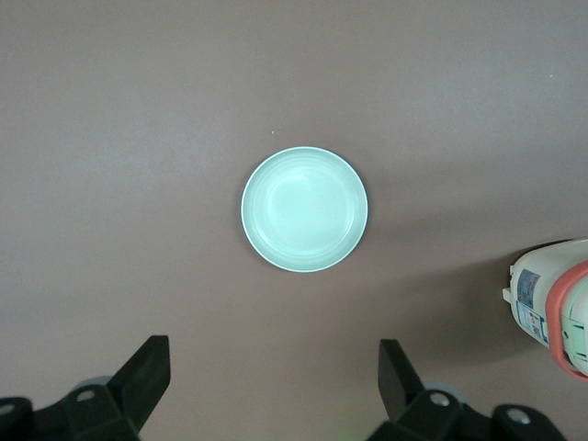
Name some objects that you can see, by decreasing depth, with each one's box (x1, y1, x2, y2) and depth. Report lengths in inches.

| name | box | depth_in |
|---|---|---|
| light turquoise plate | [242, 147, 368, 272] | 21.7 |
| white plastic container | [503, 239, 588, 380] | 17.7 |

